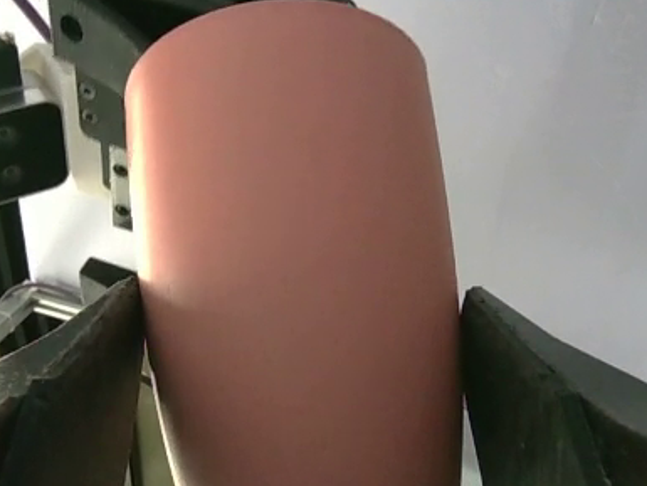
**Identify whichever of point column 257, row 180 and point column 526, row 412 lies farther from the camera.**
point column 257, row 180

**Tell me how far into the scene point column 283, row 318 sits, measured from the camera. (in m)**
0.119

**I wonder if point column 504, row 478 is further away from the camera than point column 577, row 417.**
Yes

